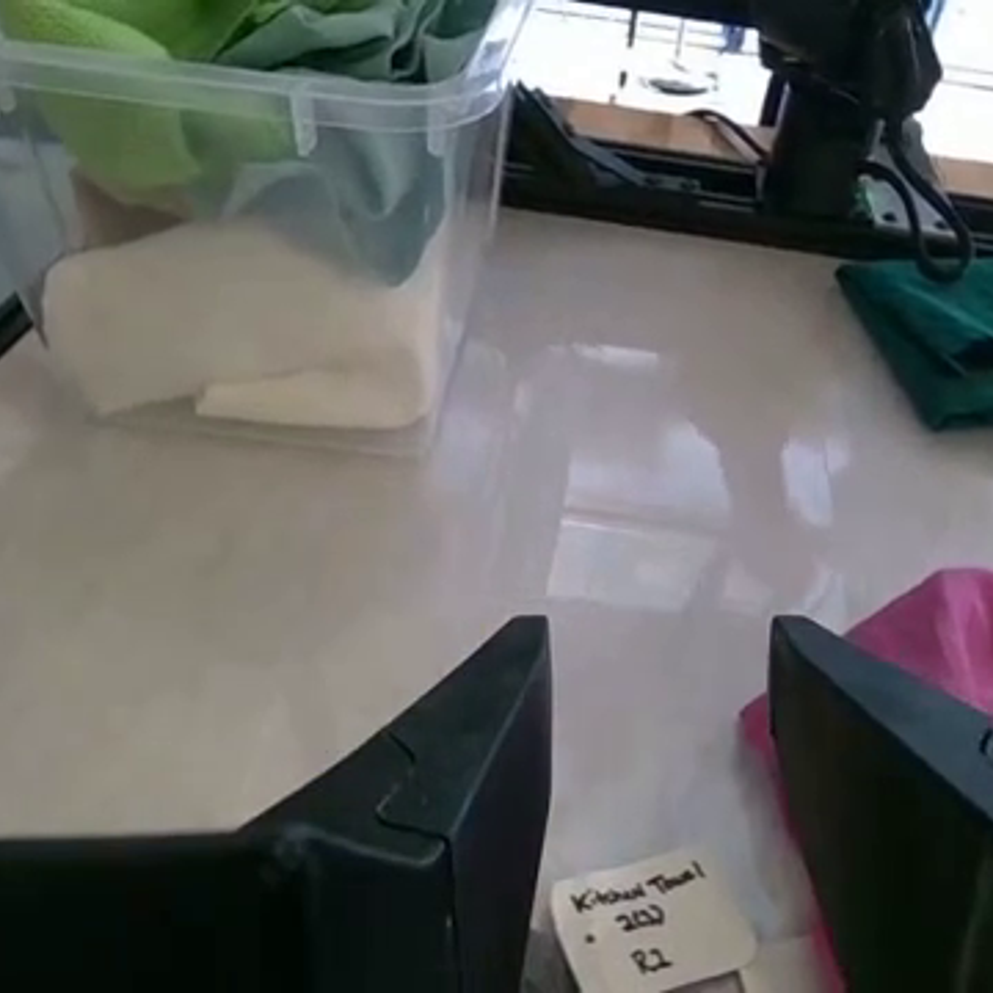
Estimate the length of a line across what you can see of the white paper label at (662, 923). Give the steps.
Actual span ~ 4.8 cm
Opposite edges: (565, 948), (739, 904)
Apparent span = sqrt((739 - 565)**2 + (948 - 904)**2) = 179 px
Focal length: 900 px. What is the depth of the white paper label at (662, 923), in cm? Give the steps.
Depth = focal length * actual span / apparent span = 900 * 4.8 / 179 = 24.1 cm
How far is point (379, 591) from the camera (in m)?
0.303
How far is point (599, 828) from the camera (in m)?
0.251
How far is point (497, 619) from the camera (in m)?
0.300
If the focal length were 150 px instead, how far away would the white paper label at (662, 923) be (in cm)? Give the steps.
Depth = focal length * actual span / apparent span = 150 * 4.8 / 179 = 4.0 cm
